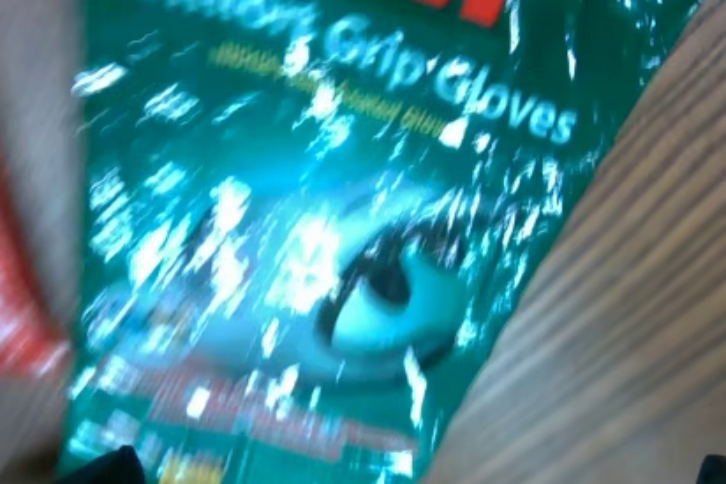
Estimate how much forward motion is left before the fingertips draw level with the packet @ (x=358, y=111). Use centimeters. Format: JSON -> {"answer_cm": 8.1}
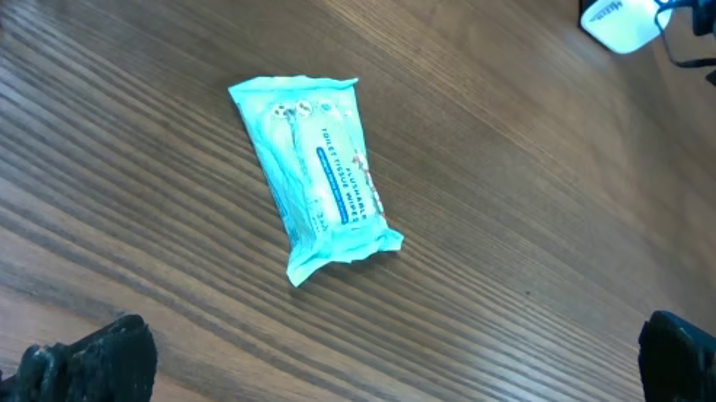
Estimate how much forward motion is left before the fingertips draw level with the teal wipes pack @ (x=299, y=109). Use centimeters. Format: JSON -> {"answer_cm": 20.2}
